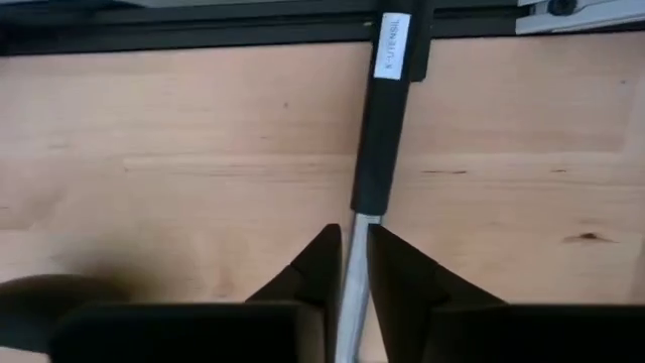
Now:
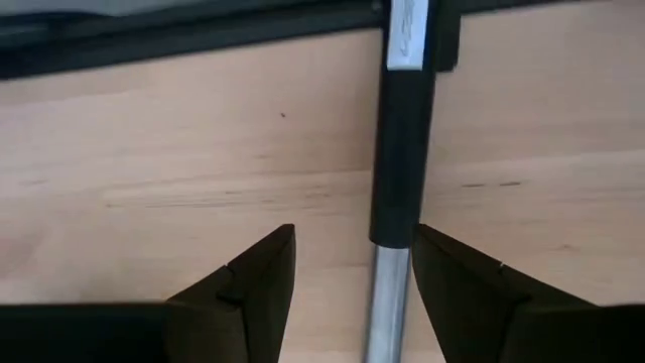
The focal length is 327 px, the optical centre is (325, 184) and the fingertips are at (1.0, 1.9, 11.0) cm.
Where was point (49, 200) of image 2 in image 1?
[71, 162]
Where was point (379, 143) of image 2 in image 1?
[361, 134]
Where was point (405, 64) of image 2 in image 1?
[387, 74]
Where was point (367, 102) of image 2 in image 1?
[354, 101]
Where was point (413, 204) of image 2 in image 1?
[385, 184]
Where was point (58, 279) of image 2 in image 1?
[76, 233]
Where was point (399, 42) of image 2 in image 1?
[384, 57]
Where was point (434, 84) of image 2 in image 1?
[408, 91]
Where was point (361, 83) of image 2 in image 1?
[350, 85]
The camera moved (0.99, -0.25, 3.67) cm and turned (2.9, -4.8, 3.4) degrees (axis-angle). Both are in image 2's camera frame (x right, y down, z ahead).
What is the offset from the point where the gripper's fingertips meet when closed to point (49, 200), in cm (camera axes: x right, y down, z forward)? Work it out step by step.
Match in image 1: (71, 162)
Lens distortion: small
With the camera's turn undone = (71, 162) rotated by (-2.9, 4.8, -3.4) degrees = (112, 193)
Parallax in x = 112 − 49 = 63 px
Pixels from centre = 112 − 325 = -213 px
Depth = (focal length × move right − pixels from centre × move ahead) / parallax = (327 × 0.99 − (-213) × 3.67) / 63 = (323.73 − (-781.71)) / 63 = 1105.44 / 63 = 17.5 cm
Right of the camera = (x − centre x) × depth / focal length = (49 − 325) × 17.5 / 327 = -14.8 cm
Down from the camera = (y − centre y) × depth / focal length = (200 − 184) × 17.5 / 327 = 0.9 cm
From the fingertips = (right, down, depth) − fingertips = (-14.8, 0.9, 17.5) − (1.0, 1.9, 11.0) = (-15.8, -1.0, 6.5) cm
Between the fingers? no
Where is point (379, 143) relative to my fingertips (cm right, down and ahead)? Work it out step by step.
Match in image 1: (361, 134)
Lens distortion: small
With the camera's turn undone = (361, 134) rotated by (-2.9, 4.8, -3.4) degrees = (386, 147)
Parallax in x = 386 − 379 = 7 px, too small to triangulate
Estimated depth ≈ 13.3 cm
Right of the camera = (x − centre x) × depth / focal length = (379 − 325) × 13.3 / 327 = 2.2 cm
Down from the camera = (y − centre y) × depth / focal length = (143 − 184) × 13.3 / 327 = -1.7 cm
From the fingertips = (right, down, depth) − fingertips = (2.2, -1.7, 13.3) − (1.0, 1.9, 11.0) = (1.2, -3.6, 2.3) cm
Between the fingers? no
